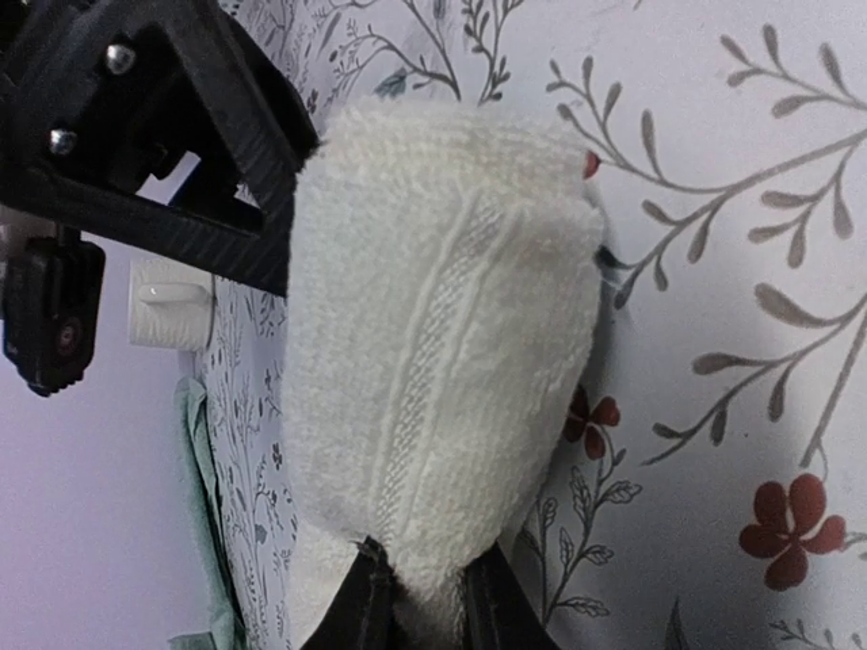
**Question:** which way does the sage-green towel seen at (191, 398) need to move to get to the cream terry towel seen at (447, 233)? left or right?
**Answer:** right

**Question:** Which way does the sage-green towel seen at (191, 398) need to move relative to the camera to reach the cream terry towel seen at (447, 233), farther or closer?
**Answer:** closer

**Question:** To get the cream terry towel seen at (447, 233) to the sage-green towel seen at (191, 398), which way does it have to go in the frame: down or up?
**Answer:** down

